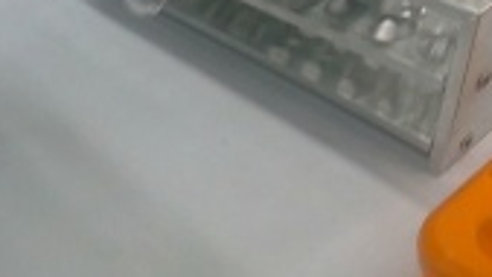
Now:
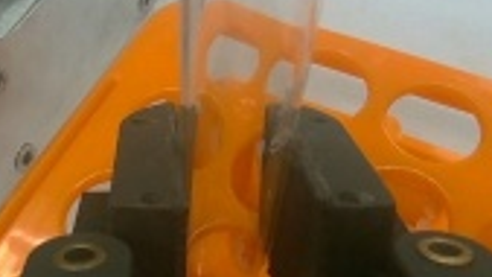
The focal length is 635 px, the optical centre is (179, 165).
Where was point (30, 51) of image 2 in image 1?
out of view
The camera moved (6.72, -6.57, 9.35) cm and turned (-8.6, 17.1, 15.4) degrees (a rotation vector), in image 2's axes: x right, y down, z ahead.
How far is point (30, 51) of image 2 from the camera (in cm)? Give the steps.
Same point in image 1: out of view, so can't triangulate
Depth ≈ 15.8 cm
